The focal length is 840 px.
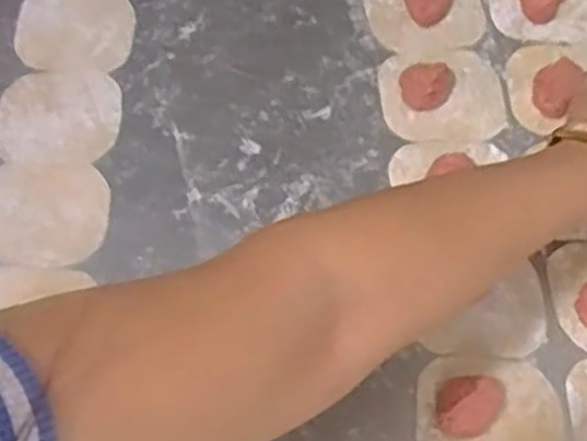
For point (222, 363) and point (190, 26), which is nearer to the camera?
point (222, 363)

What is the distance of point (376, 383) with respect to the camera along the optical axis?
0.506 m

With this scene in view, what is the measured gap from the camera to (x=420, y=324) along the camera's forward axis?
351 millimetres

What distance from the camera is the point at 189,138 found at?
0.573 meters

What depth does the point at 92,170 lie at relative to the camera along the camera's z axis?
571 millimetres

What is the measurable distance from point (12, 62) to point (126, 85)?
8.4 centimetres

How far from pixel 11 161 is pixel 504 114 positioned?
1.103 feet

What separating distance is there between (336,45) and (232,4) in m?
0.084

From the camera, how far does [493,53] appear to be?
0.602m

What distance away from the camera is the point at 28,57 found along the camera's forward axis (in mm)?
598

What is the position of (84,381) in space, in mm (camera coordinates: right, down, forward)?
(-56, 43, 226)

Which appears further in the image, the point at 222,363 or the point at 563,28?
the point at 563,28

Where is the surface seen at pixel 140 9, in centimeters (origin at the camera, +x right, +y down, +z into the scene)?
(-11.3, -15.5, 62.1)

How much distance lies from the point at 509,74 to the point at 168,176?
24.9cm

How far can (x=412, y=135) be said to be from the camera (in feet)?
1.894

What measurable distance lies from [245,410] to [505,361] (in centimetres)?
28.0

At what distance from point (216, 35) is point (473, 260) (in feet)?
1.035

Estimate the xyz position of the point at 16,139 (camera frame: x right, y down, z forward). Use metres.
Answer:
(-0.189, -0.055, 0.576)

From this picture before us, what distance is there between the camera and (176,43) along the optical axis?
60.9cm

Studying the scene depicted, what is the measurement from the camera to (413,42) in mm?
607
